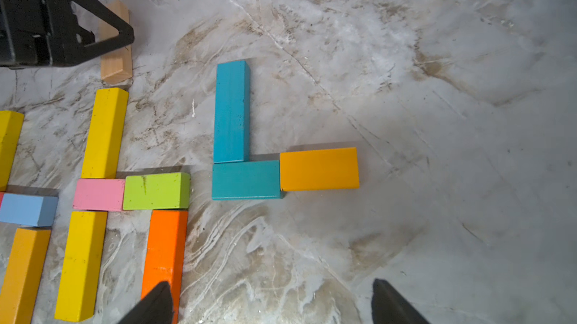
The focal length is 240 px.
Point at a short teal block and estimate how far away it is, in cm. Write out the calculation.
Location: (245, 180)
Edges: (212, 181), (279, 179)
Size in pixels = √((279 - 212)² + (181 - 179)²) = 67 px
Actual size ≈ 5.9 cm
Distance from the camera = focal length · actual size / size in pixels = 240 · 5.9 / 67 = 21.1 cm
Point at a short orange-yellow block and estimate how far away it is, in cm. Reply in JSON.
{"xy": [319, 169], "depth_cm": 18.9}
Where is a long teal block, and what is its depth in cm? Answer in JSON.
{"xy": [231, 111], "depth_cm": 21.7}
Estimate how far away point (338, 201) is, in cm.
19.5
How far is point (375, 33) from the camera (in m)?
0.213
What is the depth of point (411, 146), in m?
0.189
